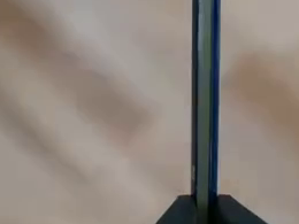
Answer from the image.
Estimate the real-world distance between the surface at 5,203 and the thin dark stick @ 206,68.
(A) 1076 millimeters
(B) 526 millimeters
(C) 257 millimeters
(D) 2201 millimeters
C
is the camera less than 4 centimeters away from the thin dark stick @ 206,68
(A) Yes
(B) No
B
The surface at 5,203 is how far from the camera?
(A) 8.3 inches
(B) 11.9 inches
B
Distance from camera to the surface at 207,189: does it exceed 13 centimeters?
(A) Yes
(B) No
B
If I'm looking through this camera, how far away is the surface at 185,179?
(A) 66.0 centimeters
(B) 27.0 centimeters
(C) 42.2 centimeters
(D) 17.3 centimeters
B
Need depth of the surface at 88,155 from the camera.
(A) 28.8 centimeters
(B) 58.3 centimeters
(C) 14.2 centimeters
A
